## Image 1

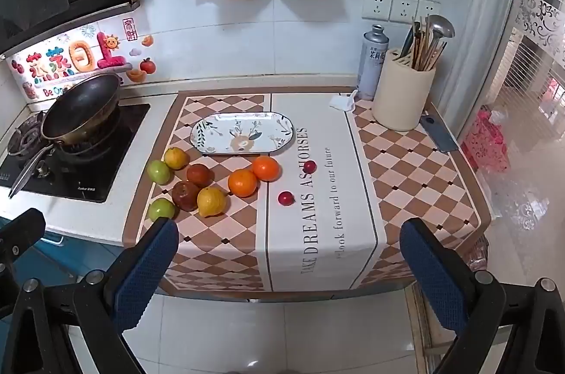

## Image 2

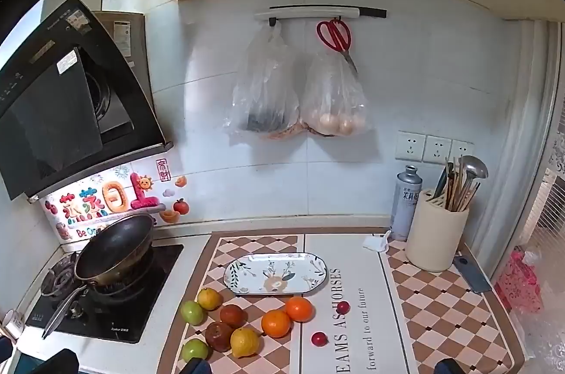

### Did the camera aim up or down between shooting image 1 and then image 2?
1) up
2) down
1)

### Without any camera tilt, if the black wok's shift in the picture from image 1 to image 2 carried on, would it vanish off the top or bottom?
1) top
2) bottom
2)

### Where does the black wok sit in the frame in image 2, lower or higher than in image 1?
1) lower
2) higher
1)

